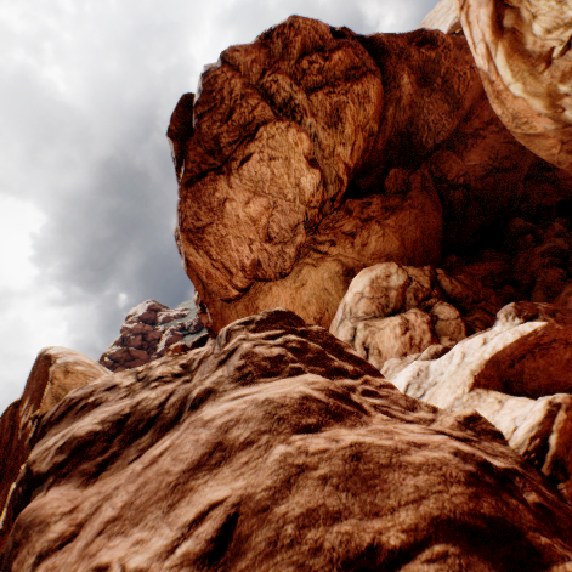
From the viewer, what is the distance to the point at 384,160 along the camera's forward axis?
1339 inches

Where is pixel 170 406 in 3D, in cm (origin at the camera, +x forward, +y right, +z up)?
(1178, -339, -360)

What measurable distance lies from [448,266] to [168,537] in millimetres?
36494

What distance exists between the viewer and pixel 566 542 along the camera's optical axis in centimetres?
643

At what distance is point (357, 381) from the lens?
1247 centimetres

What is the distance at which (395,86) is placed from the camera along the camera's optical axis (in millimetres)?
30134

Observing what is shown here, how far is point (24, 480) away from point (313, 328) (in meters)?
10.2

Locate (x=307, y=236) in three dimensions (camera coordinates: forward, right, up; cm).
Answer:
(3262, 196, 415)

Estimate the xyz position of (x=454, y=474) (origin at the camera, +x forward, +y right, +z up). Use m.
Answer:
(6.33, 2.90, -3.22)

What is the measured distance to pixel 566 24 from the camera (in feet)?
40.3

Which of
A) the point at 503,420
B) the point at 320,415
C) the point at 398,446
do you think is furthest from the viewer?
the point at 503,420

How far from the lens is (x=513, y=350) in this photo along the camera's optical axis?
11546mm

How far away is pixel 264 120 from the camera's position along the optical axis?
27.5 m

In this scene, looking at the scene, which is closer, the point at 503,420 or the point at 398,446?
the point at 398,446

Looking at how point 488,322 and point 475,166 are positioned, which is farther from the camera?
point 475,166

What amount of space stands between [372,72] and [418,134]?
6165mm

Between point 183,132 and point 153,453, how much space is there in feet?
98.0

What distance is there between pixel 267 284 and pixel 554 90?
22882mm

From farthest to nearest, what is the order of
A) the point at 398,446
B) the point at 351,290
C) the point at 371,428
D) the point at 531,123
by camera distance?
the point at 351,290
the point at 531,123
the point at 371,428
the point at 398,446

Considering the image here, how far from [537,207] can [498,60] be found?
28.6 m

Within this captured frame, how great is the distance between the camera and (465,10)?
1664 centimetres

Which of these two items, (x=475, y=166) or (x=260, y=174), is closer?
(x=260, y=174)

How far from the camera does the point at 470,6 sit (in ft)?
53.2
